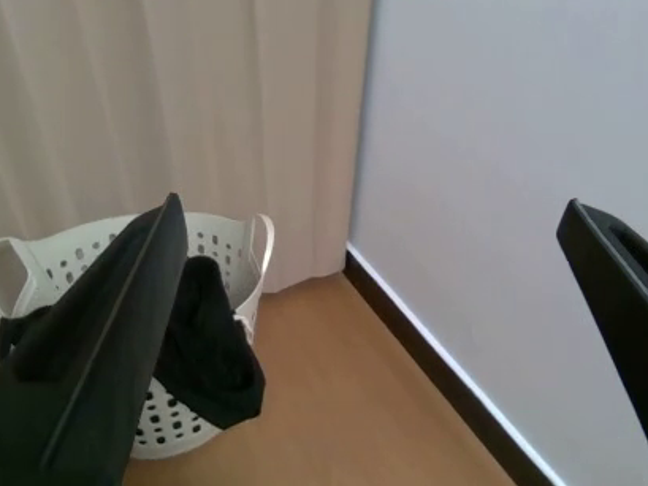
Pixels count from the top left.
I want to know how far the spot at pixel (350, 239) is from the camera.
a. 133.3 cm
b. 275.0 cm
a
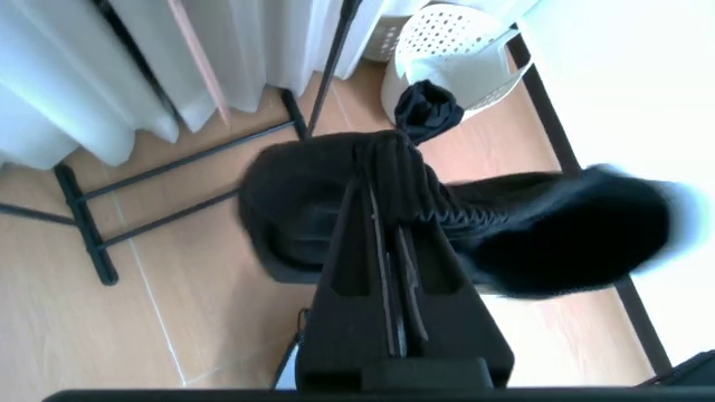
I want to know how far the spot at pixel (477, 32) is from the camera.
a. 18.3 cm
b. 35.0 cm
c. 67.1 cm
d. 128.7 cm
d
